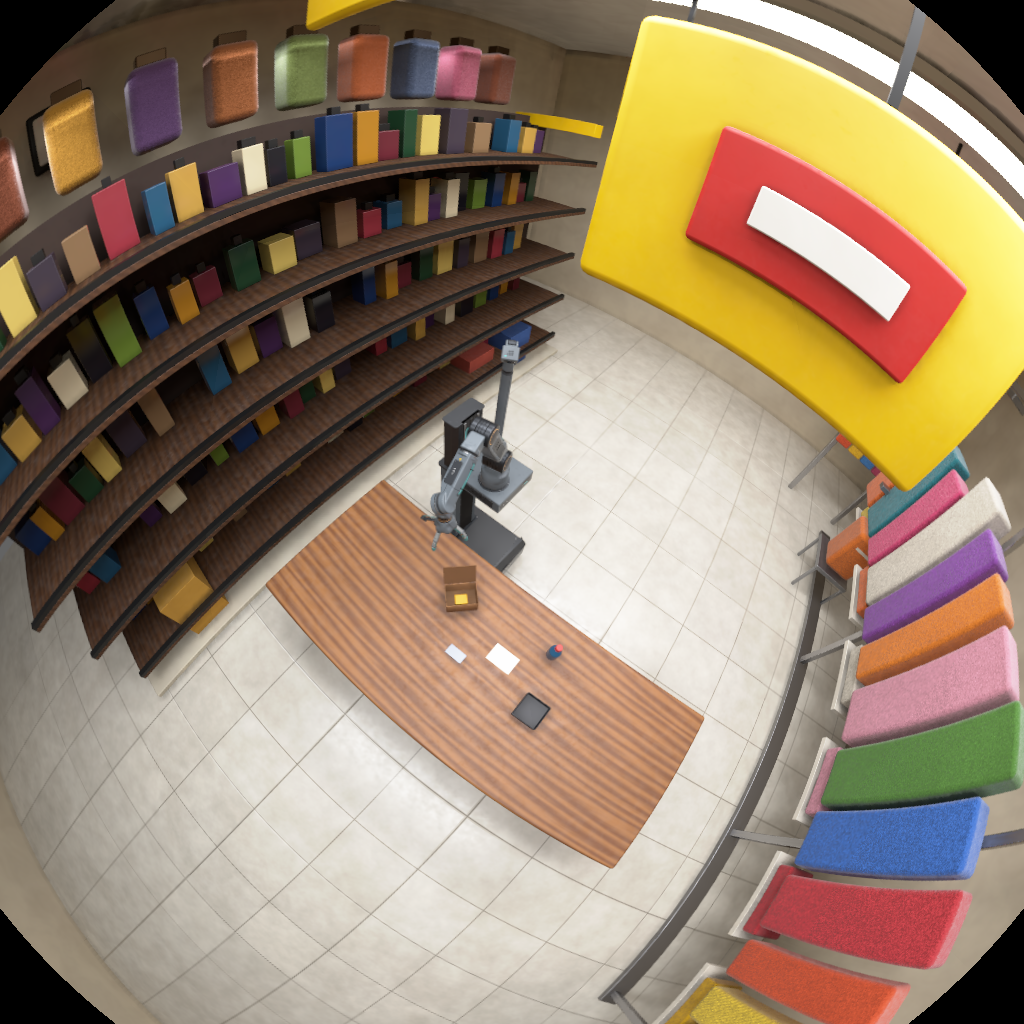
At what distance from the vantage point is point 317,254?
5.665ft

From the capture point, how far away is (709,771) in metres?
2.119

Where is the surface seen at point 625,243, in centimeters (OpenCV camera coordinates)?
(27.8, -65.8, 77.2)

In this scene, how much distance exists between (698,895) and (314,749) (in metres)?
2.819

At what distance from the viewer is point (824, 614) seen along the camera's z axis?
292.7 centimetres

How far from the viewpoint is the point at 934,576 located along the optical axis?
131.3 cm

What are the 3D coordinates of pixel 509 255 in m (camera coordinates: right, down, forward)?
(-0.023, -2.350, 3.046)

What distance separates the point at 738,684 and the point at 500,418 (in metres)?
2.654

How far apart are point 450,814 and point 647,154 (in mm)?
3002

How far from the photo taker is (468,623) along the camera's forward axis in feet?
5.844

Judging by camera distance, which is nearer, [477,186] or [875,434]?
[875,434]

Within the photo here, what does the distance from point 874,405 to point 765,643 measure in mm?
2835

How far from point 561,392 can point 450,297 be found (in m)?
1.856

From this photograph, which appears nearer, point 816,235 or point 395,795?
point 816,235

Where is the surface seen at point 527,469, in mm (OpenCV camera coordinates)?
(83, -227, 2076)

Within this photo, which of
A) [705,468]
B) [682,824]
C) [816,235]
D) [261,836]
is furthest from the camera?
[705,468]

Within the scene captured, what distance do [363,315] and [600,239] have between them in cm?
195.6

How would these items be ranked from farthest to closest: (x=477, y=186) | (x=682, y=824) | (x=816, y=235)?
(x=477, y=186)
(x=682, y=824)
(x=816, y=235)

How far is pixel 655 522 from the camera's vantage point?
3223 millimetres

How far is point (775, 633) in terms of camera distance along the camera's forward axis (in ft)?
9.091

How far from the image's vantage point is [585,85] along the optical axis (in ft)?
8.943

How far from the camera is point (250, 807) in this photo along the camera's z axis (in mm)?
1597
